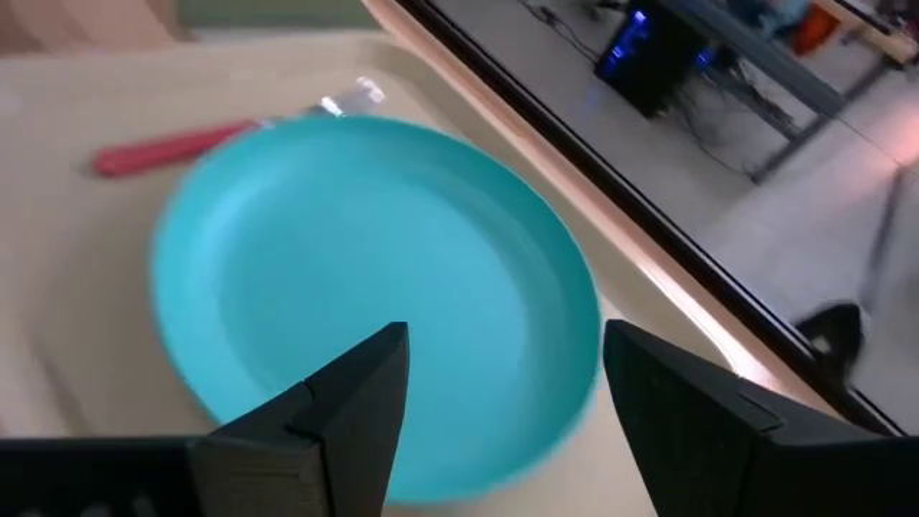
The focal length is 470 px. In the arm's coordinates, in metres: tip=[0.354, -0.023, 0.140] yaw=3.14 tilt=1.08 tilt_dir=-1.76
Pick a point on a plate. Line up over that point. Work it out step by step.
Plate: at (349, 224)
Spot straight below the gripper: (390, 488)
Offset right in the picture ≈ -0.043 m
Offset up in the picture ≈ 0.152 m
Picture right, in the arm's axes = (cos(yaw), sin(yaw)) = (cos(3.14), sin(3.14)) = (-1.000, 0.002)
Picture up, in the arm's axes = (-sin(yaw), cos(yaw)) = (-0.002, -1.000)
Move = offset right · picture right + offset up · picture up = -0.043 · (-1.000, 0.002) + 0.152 · (-0.002, -1.000) = (0.043, -0.152) m
Target = tip + move = (0.354, -0.023) + (0.043, -0.152) = (0.397, -0.175) m
Length of the move = √(0.043² + (-0.152)²) = 0.158 m
Lined up already (within 0.02 m)? 0.158 ≥ 0.02, so no
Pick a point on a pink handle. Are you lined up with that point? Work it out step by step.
Pink handle: at (122, 160)
Spot straight below the gripper: (390, 488)
Offset right in the picture ≈ -0.174 m
Offset up in the picture ≈ 0.157 m
Picture right, in the arm's axes = (cos(yaw), sin(yaw)) = (cos(3.14), sin(3.14)) = (-1.000, 0.002)
Picture up, in the arm's axes = (-sin(yaw), cos(yaw)) = (-0.002, -1.000)
Move = offset right · picture right + offset up · picture up = -0.174 · (-1.000, 0.002) + 0.157 · (-0.002, -1.000) = (0.174, -0.157) m
Target = tip + move = (0.354, -0.023) + (0.174, -0.157) = (0.528, -0.180) m
Length of the move = √(0.174² + (-0.157)²) = 0.234 m
Lined up (within 0.02 m)? 0.234 ≥ 0.02, so no
